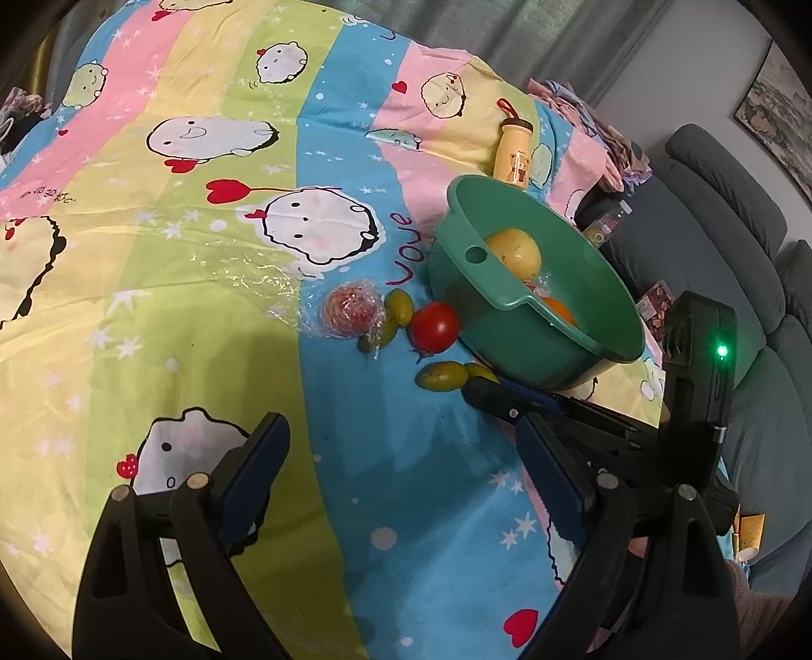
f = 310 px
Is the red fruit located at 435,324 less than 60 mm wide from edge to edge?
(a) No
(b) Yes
(b) Yes
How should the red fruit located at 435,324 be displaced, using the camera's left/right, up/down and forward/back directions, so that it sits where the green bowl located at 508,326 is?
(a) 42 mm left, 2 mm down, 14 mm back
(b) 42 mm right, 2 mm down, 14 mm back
(b) 42 mm right, 2 mm down, 14 mm back
